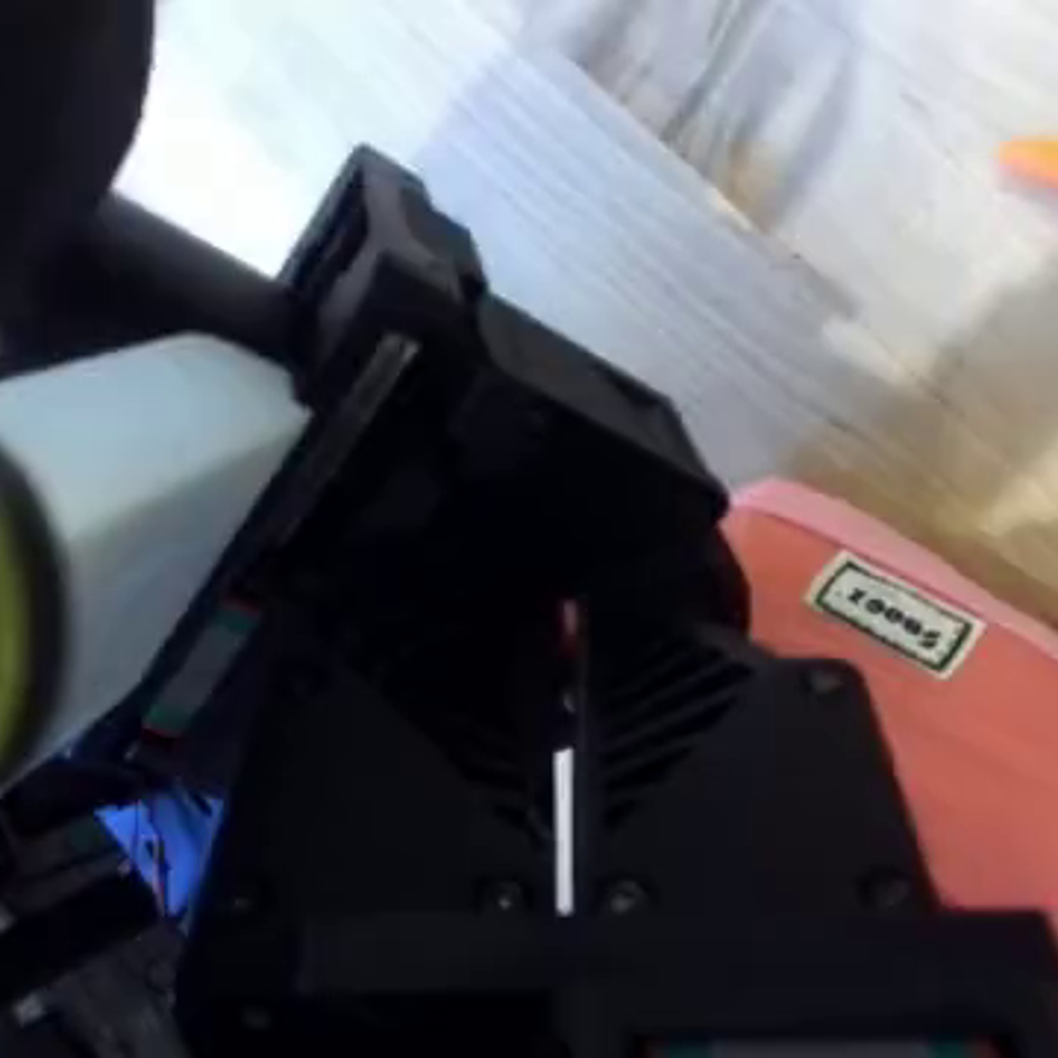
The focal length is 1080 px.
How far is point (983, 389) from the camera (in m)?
0.269
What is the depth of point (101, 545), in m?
0.146
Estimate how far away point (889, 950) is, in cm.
8.7
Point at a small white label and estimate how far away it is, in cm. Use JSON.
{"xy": [930, 630], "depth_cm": 24.2}
